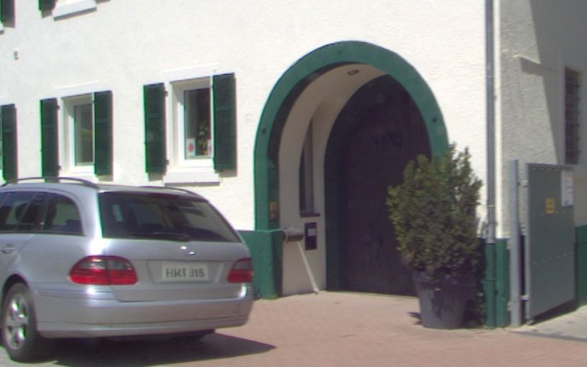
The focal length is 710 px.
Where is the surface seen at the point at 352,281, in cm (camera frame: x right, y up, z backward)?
(108, -168, -1271)

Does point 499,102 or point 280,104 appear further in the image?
point 280,104

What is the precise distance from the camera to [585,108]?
37.9 ft

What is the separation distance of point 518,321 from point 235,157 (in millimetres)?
5306

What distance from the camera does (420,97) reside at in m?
9.73

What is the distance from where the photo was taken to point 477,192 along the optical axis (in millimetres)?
8598

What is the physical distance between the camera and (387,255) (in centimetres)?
1233

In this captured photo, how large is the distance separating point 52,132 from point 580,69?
10.4 meters

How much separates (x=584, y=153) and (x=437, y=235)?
4577 millimetres

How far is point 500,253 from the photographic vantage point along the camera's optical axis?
889 cm

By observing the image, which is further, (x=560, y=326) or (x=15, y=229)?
(x=560, y=326)

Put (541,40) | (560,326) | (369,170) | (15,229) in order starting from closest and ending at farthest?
(15,229), (560,326), (541,40), (369,170)

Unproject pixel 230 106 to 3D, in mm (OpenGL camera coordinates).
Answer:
(-997, 1211, -11946)

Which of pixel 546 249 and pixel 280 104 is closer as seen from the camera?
pixel 546 249

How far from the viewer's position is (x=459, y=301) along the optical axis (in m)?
8.59

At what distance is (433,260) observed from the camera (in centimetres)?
847

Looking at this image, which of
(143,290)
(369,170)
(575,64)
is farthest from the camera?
(369,170)

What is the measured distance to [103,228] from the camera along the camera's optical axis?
5795mm

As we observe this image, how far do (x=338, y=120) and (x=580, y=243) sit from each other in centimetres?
459

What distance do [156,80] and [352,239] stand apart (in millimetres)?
4510

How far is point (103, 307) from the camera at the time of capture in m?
5.52

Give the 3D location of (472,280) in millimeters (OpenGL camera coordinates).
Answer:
(2208, -1143, -8537)

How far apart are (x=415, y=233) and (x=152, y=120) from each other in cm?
630
